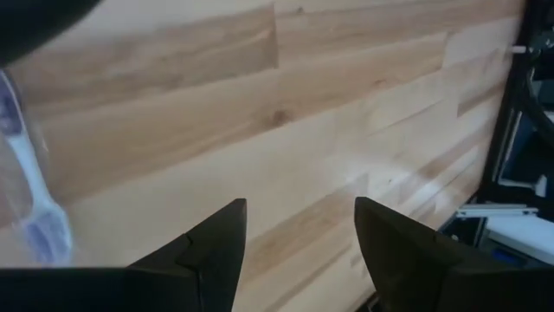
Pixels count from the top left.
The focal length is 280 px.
The lateral and vertical move bringing the gripper in line with the toothbrush @ 45,225 is 12.7 centimeters to the left and 2.4 centimeters down.
Measured along the approach axis, the fingertips are short of the toothbrush @ 45,225 by 2.2 centimeters.
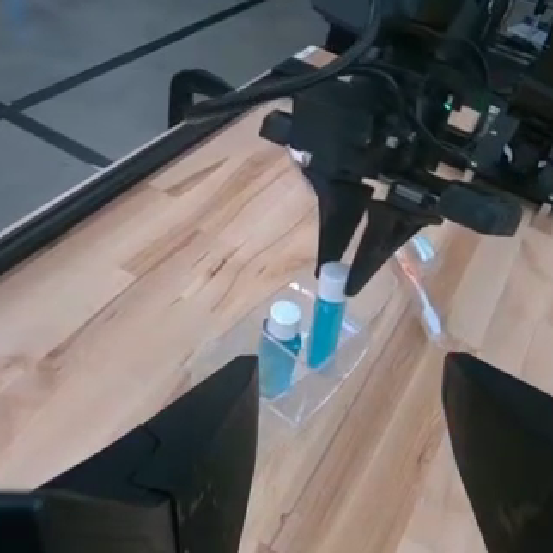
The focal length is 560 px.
Measured along the approach axis, the fingertips are short of the white cap @ 282,323 by 26.1 centimeters.
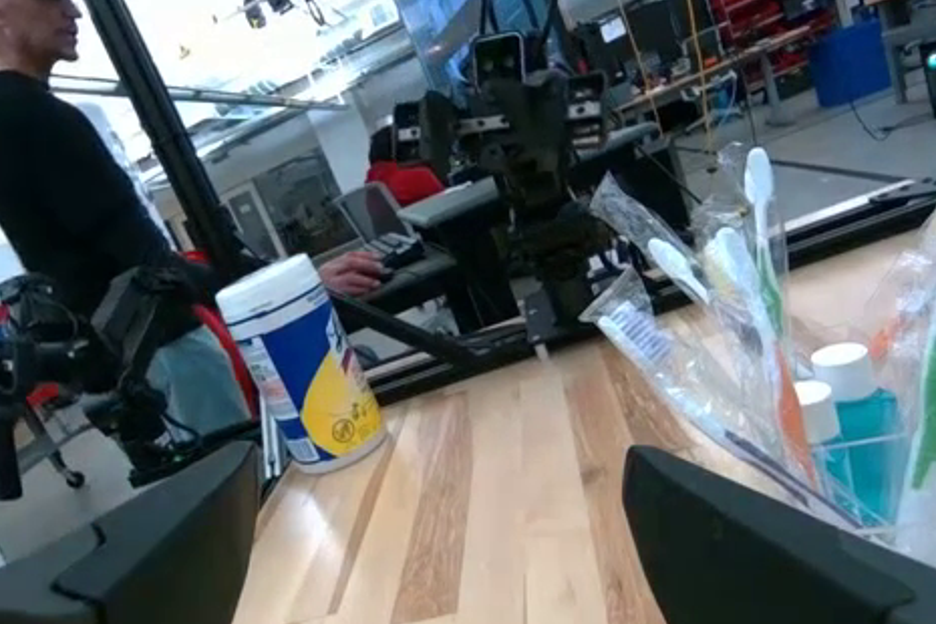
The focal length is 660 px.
Measured along the approach axis, the fingertips are short of the toothbrush @ 735,276 by 18.1 centimeters.
